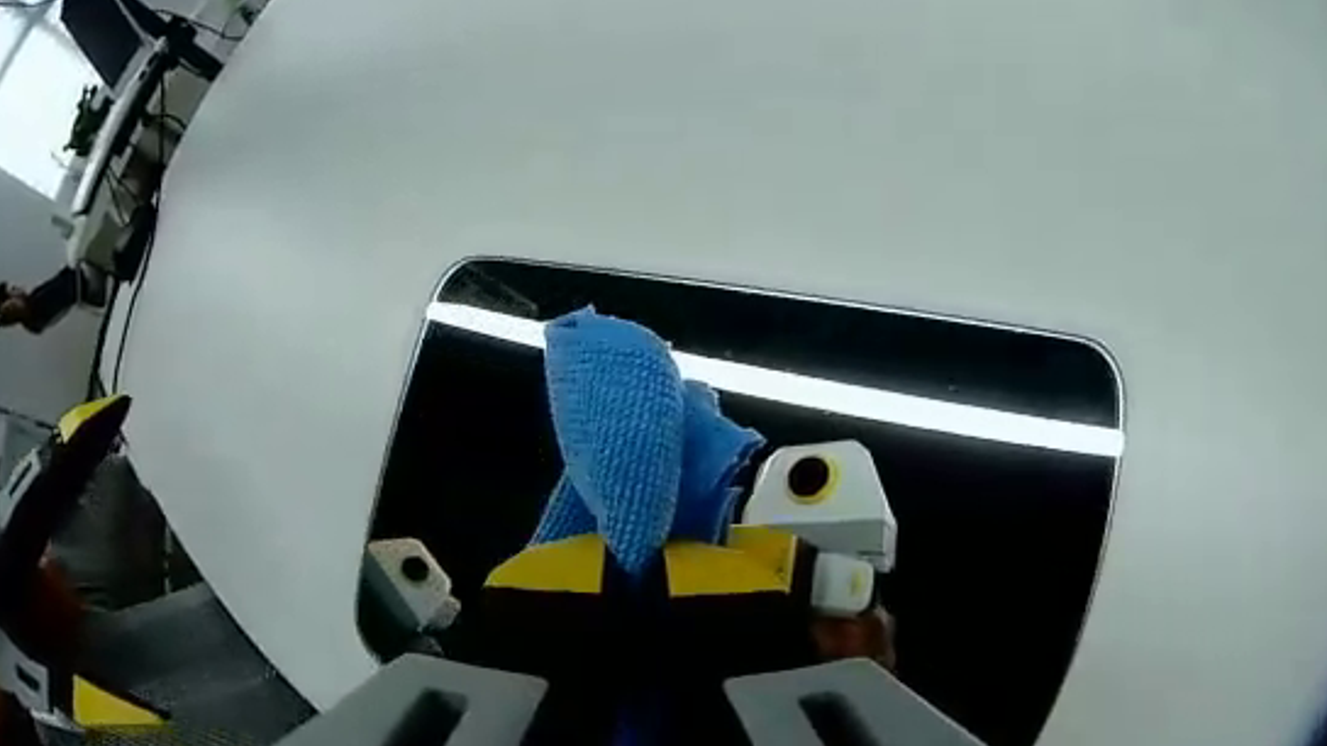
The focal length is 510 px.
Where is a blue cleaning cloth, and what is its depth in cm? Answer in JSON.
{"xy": [645, 440], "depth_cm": 9.2}
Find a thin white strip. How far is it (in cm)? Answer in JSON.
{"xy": [867, 403], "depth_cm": 12.0}
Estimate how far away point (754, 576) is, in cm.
8.1
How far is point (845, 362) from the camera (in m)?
0.126
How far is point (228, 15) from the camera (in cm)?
282.9
